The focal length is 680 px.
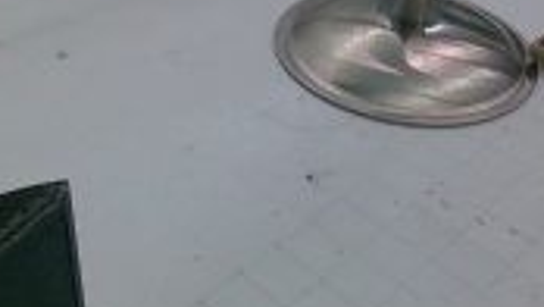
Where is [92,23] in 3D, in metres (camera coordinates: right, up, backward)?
(-0.099, 0.072, -0.393)

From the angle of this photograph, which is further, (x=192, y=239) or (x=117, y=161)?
(x=117, y=161)

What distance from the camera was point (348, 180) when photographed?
300mm

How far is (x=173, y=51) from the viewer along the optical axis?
374 mm

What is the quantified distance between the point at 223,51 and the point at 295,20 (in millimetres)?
51

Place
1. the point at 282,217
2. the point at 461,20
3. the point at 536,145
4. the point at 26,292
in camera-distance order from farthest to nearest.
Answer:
the point at 461,20 > the point at 536,145 > the point at 282,217 > the point at 26,292

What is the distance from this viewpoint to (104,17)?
1.312ft

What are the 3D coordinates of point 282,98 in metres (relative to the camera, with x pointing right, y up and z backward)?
(0.007, 0.027, -0.346)

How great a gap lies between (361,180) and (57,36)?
191mm

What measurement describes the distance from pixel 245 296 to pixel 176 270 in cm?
2.8

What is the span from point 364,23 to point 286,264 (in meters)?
0.186

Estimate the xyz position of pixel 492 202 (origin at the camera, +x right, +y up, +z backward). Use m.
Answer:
(0.098, -0.021, -0.292)

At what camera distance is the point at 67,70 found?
35.7cm

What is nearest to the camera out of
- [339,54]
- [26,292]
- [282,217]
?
[26,292]

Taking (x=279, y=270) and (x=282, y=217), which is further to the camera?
(x=282, y=217)

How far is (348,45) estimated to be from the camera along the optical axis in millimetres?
378

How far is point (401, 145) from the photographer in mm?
320

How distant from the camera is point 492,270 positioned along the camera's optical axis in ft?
0.856

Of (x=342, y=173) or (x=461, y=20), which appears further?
(x=461, y=20)

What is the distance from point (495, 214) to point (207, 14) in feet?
0.692

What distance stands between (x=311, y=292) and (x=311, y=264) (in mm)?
14

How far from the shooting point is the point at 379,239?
10.75 inches

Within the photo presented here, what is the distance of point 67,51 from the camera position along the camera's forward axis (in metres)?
0.371
